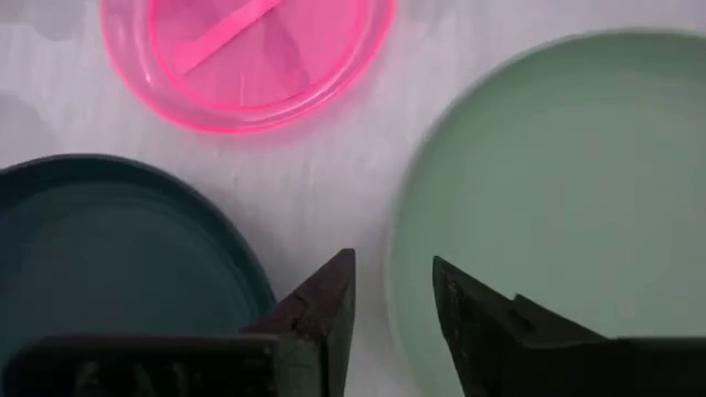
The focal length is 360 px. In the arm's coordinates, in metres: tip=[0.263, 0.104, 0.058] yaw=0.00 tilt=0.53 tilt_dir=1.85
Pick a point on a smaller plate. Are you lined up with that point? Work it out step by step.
Smaller plate: pixel (128, 260)
Where the gripper would land: (398, 259)
Error right in the picture ≈ -0.131 m
Error up in the picture ≈ -0.002 m
Picture right, in the arm's axes = (cos(yaw), sin(yaw)) = (cos(0.00), sin(0.00)) = (1.000, 0.000)
Picture up, in the arm's axes = (-sin(yaw), cos(yaw)) = (0.000, 1.000)
Move = error right × picture right + error up × picture up = -0.131 × (1.000, 0.000) + (-0.002) × (0.000, 1.000) = (-0.131, -0.002) m
Target = tip + move = (0.263, 0.104) + (-0.131, -0.002) = (0.132, 0.102) m
Length of the move = √((-0.131)² + (-0.002)²) = 0.131 m
Lined up (within 0.02 m)? 0.131 ≥ 0.02, so no
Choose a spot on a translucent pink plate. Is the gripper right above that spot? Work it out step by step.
Translucent pink plate: pixel (234, 64)
Where the gripper would land: (398, 259)
Error right in the picture ≈ -0.086 m
Error up in the picture ≈ 0.102 m
Picture right, in the arm's axes = (cos(yaw), sin(yaw)) = (cos(0.00), sin(0.00)) = (1.000, 0.000)
Picture up, in the arm's axes = (-sin(yaw), cos(yaw)) = (0.000, 1.000)
Move = error right × picture right + error up × picture up = -0.086 × (1.000, 0.000) + 0.102 × (0.000, 1.000) = (-0.086, 0.102) m
Target = tip + move = (0.263, 0.104) + (-0.086, 0.102) = (0.177, 0.206) m
Length of the move = √((-0.086)² + 0.102²) = 0.133 m
Lined up (within 0.02 m)? 0.133 ≥ 0.02, so no
